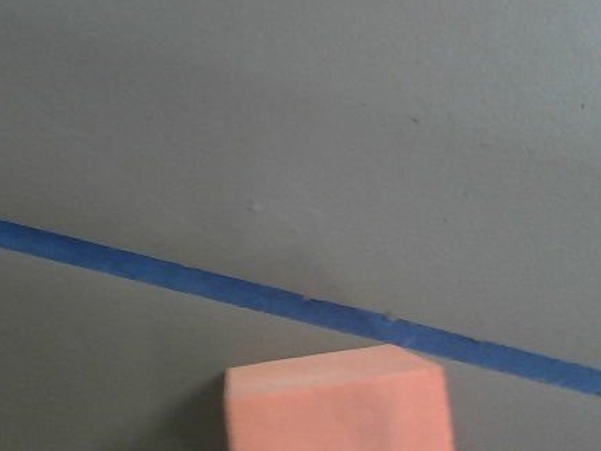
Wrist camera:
The z-distance from the camera to the spot at pixel 582,401 is 25.1cm.
Measured point to point, the spot at pixel 74,247 and the spot at pixel 6,151 are 4.4cm apart.
The camera is separated from the spot at pixel 571,422 by 25.0cm.
The spot at pixel 430,210 sits 25.2cm from the camera.
The spot at pixel 6,151 sits 23.8cm from the camera.
In camera coordinates, the spot at pixel 39,252 has a depth of 23.6cm.
The depth of the spot at pixel 74,247 is 23.7cm.
